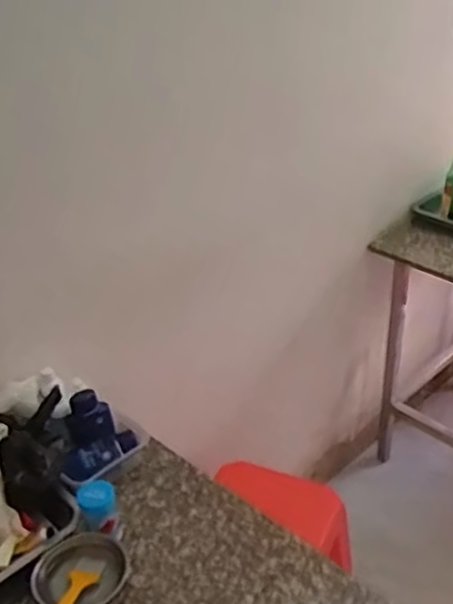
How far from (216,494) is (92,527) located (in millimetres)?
187

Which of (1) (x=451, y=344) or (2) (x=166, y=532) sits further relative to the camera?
(1) (x=451, y=344)

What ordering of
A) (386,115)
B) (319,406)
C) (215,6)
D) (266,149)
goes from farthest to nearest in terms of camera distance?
(319,406) → (386,115) → (266,149) → (215,6)

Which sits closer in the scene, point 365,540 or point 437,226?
point 437,226

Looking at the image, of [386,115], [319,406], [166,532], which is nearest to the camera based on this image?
[166,532]

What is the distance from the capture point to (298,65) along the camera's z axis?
1.337 meters

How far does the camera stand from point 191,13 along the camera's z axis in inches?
41.26

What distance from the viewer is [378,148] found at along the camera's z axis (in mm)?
1555

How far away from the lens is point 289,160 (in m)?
1.337

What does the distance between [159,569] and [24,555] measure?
0.176 m

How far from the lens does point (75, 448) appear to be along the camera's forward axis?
1.051m

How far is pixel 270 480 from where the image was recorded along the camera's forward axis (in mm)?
1377

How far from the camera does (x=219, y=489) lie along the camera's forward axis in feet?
3.263

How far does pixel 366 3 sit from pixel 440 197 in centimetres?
50.5

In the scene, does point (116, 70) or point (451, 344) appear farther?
point (451, 344)

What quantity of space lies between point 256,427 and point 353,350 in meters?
0.337

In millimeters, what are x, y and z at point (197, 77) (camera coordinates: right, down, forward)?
(-44, -343, 1067)

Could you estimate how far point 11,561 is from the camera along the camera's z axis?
866 millimetres

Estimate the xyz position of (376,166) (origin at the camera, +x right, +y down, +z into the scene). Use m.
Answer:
(0.341, -0.307, 1.565)

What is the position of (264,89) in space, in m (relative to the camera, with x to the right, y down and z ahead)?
(0.068, -0.379, 1.241)

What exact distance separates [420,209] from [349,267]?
0.270 m

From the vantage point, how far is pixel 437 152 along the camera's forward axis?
172.0 centimetres

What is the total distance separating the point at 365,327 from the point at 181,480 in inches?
35.68
